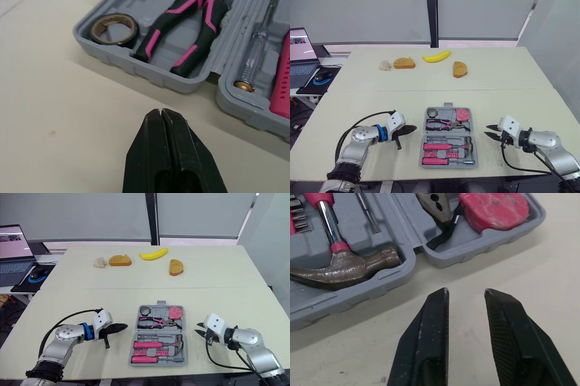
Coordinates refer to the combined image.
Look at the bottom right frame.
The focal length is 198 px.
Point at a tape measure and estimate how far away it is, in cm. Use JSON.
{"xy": [495, 202], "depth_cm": 17.4}
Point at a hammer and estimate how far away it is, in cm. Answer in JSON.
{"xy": [346, 270], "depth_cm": 13.0}
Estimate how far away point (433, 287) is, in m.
0.157
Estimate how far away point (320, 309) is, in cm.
11.7
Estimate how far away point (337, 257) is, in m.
0.134
